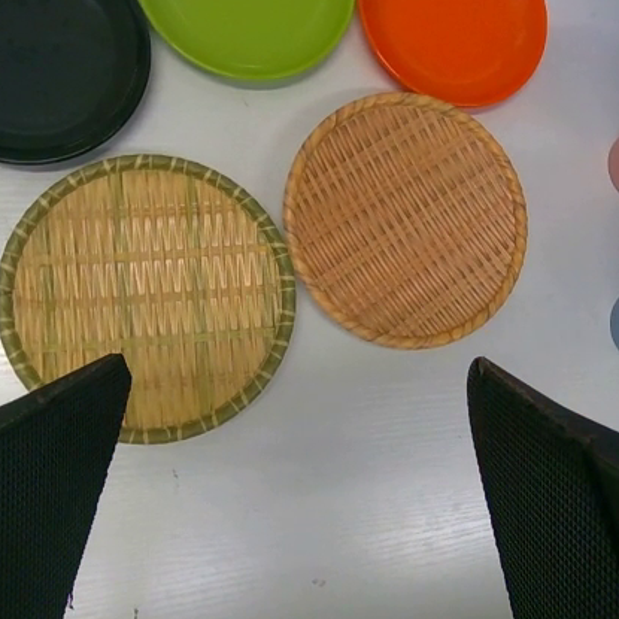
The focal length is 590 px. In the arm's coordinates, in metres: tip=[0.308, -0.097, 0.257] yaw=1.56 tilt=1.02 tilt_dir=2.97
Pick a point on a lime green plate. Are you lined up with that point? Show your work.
Lime green plate: pixel (252, 6)
Going straight down, the gripper lands at: (220, 366)
Offset right in the image: about 0.015 m
Offset up in the image: about 0.245 m
Image right, in the arm's axes = (cos(yaw), sin(yaw)) = (cos(1.56), sin(1.56)) = (0.011, 1.000)
Image up, in the arm's axes = (-sin(yaw), cos(yaw)) = (-1.000, 0.011)
Move = offset right * image right + offset up * image up = 0.015 * (0.011, 1.000) + 0.245 * (-1.000, 0.011) = (-0.245, 0.018) m
Target = tip + move = (0.308, -0.097) + (-0.245, 0.018) = (0.063, -0.079) m
Length of the move = sqrt((-0.245)^2 + 0.018^2) = 0.246 m
Lined up (within 0.02 m)? 0.246 >= 0.02, so no
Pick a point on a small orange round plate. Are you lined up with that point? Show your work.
Small orange round plate: pixel (452, 6)
Going straight down, the gripper lands at: (220, 366)
Offset right in the image: about 0.164 m
Offset up in the image: about 0.268 m
Image right, in the arm's axes = (cos(yaw), sin(yaw)) = (cos(1.56), sin(1.56)) = (0.011, 1.000)
Image up, in the arm's axes = (-sin(yaw), cos(yaw)) = (-1.000, 0.011)
Move = offset right * image right + offset up * image up = 0.164 * (0.011, 1.000) + 0.268 * (-1.000, 0.011) = (-0.266, 0.167) m
Target = tip + move = (0.308, -0.097) + (-0.266, 0.167) = (0.042, 0.070) m
Length of the move = sqrt((-0.266)^2 + 0.167^2) = 0.314 m
Lined up (within 0.02 m)? 0.314 >= 0.02, so no
